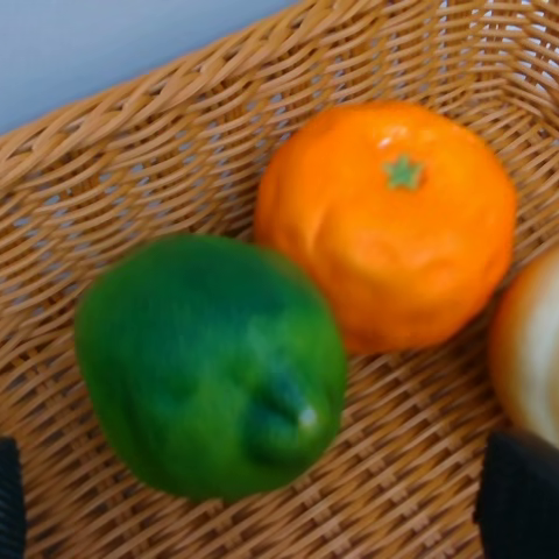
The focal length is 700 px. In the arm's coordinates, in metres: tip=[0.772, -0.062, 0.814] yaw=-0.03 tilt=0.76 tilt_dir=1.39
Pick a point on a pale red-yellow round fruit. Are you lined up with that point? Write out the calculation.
Pale red-yellow round fruit: at (550, 338)
Spot straight below the gripper: (235, 465)
Gap right in the picture ≈ 0.079 m
Gap up in the picture ≈ 0.031 m
Picture right, in the arm's axes = (cos(yaw), sin(yaw)) = (cos(-0.03), sin(-0.03)) = (1.000, -0.030)
Picture up, in the arm's axes = (-sin(yaw), cos(yaw)) = (0.030, 1.000)
Move = gap right × picture right + gap up × picture up = 0.079 × (1.000, -0.030) + 0.031 × (0.030, 1.000) = (0.080, 0.029) m
New position = tip + move = (0.772, -0.062) + (0.080, 0.029) = (0.852, -0.033) m
Distance to move = √(0.080² + 0.029²) = 0.085 m
Lined up (within 0.02 m)? 0.085 ≥ 0.02, so no
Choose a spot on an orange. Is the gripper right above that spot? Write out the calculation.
Orange: at (387, 223)
Spot straight below the gripper: (235, 465)
Gap right in the picture ≈ 0.039 m
Gap up in the picture ≈ 0.058 m
Picture right, in the arm's axes = (cos(yaw), sin(yaw)) = (cos(-0.03), sin(-0.03)) = (1.000, -0.030)
Picture up, in the arm's axes = (-sin(yaw), cos(yaw)) = (0.030, 1.000)
Move = gap right × picture right + gap up × picture up = 0.039 × (1.000, -0.030) + 0.058 × (0.030, 1.000) = (0.041, 0.057) m
New position = tip + move = (0.772, -0.062) + (0.041, 0.057) = (0.813, -0.005) m
Distance to move = √(0.041² + 0.057²) = 0.070 m
Lined up (within 0.02 m)? 0.070 ≥ 0.02, so no
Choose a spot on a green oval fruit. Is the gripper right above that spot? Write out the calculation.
Green oval fruit: at (213, 367)
Spot straight below the gripper: (235, 465)
Gap right in the picture ≈ -0.005 m
Gap up in the picture ≈ 0.018 m
Picture right, in the arm's axes = (cos(yaw), sin(yaw)) = (cos(-0.03), sin(-0.03)) = (1.000, -0.030)
Picture up, in the arm's axes = (-sin(yaw), cos(yaw)) = (0.030, 1.000)
Move = gap right × picture right + gap up × picture up = -0.005 × (1.000, -0.030) + 0.018 × (0.030, 1.000) = (-0.004, 0.018) m
New position = tip + move = (0.772, -0.062) + (-0.004, 0.018) = (0.768, -0.044) m
Distance to move = √((-0.004)² + 0.018²) = 0.018 m
Lined up (within 0.02 m)? 0.018 < 0.02, so yes
